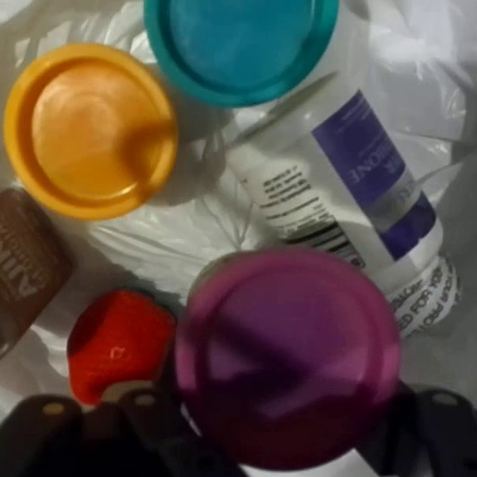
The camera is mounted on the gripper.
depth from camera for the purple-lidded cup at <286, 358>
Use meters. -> 0.132 m
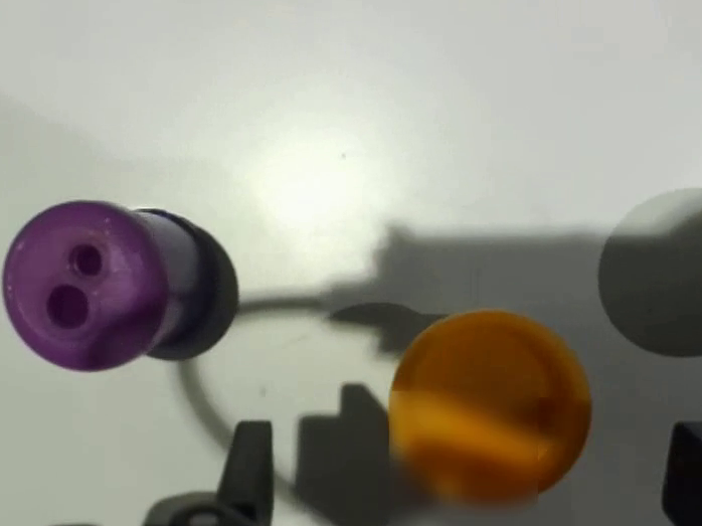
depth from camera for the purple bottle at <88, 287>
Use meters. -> 0.191 m
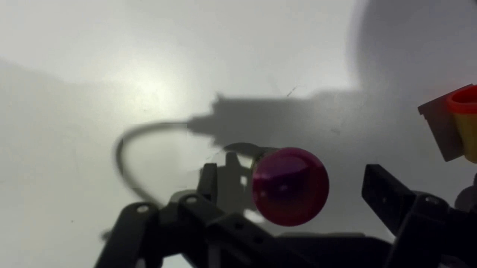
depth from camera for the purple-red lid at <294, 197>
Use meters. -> 0.184 m
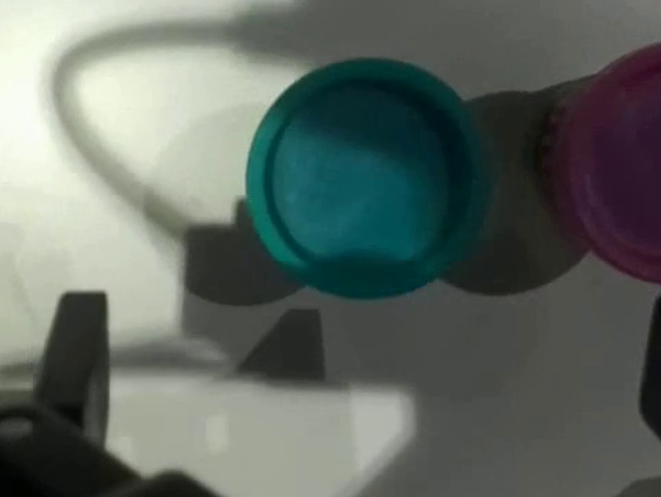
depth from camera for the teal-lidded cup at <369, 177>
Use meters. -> 0.215 m
